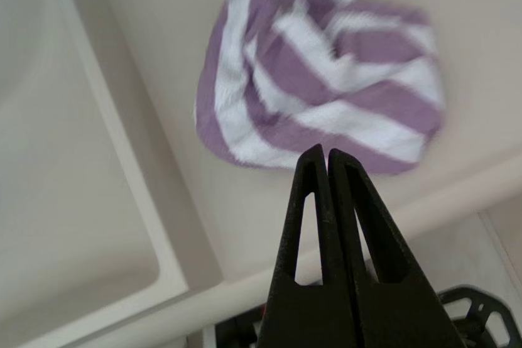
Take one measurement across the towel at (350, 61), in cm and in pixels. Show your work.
Real span ≈ 17.0 cm
Endpoints: (206, 54), (436, 66)
Span in pixels = √((436 - 206)² + (66 - 54)²) = 230 px
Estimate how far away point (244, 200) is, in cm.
35.7
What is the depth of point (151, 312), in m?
0.360
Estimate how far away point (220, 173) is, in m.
0.361
